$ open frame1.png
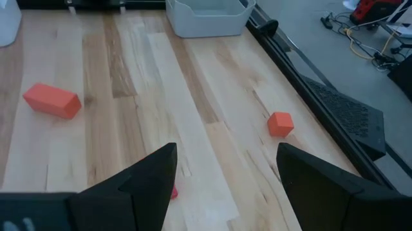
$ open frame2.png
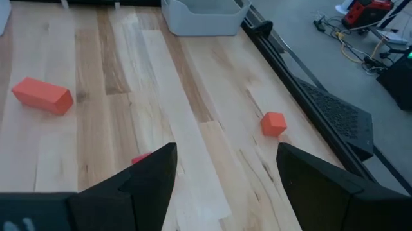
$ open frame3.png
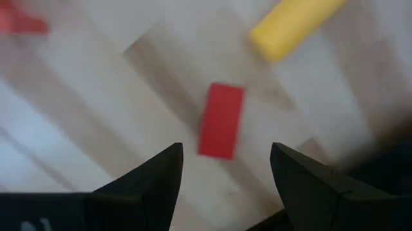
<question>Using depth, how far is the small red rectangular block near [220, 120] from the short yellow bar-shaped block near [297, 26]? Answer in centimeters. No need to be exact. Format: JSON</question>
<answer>{"estimate_cm": 9}</answer>
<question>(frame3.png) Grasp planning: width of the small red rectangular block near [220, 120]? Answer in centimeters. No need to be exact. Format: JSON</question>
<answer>{"estimate_cm": 3}</answer>
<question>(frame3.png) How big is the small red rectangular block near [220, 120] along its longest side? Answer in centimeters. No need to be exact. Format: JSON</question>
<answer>{"estimate_cm": 6}</answer>
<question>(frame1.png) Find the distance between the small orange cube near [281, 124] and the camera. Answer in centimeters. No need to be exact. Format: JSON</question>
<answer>{"estimate_cm": 34}</answer>
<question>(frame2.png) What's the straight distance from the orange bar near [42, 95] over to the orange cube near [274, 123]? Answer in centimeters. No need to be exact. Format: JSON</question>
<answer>{"estimate_cm": 35}</answer>
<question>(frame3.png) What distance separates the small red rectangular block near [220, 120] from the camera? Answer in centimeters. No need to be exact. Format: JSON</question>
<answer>{"estimate_cm": 18}</answer>
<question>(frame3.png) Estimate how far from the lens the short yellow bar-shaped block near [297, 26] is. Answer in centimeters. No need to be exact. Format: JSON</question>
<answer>{"estimate_cm": 14}</answer>
